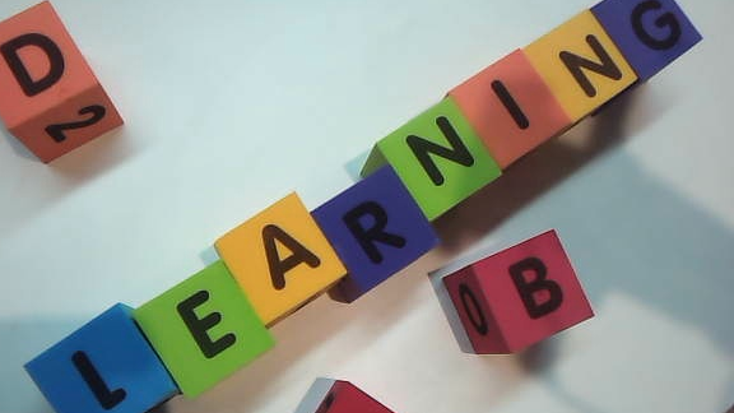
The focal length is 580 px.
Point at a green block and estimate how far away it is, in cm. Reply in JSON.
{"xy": [437, 154], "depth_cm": 30.6}
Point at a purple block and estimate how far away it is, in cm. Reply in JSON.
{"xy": [647, 24], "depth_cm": 33.3}
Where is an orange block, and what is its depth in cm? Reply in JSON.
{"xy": [43, 91], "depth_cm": 28.5}
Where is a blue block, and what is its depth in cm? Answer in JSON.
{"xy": [101, 377], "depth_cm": 27.0}
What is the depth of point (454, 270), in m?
0.351
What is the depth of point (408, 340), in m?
0.341
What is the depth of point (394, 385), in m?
0.336
